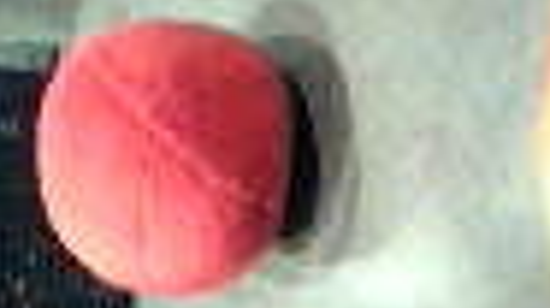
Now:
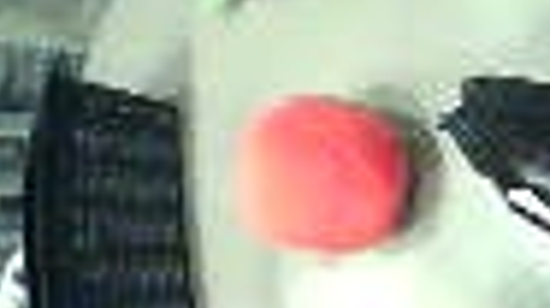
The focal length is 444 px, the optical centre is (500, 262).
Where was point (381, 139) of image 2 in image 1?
[214, 70]
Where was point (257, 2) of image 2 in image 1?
out of view
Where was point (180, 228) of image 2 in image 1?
hidden
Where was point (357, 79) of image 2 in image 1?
out of view
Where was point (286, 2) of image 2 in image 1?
out of view
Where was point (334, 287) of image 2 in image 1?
out of view
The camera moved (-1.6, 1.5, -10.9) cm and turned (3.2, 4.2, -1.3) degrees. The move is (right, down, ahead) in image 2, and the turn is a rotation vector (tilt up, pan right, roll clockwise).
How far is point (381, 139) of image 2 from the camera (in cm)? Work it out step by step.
In image 1: (214, 70)
Lens distortion: too large to triangulate
Depth by eye: about 18.9 cm
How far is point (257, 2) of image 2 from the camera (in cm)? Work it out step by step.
In image 1: out of view, so can't triangulate
Depth by eye: about 29.7 cm
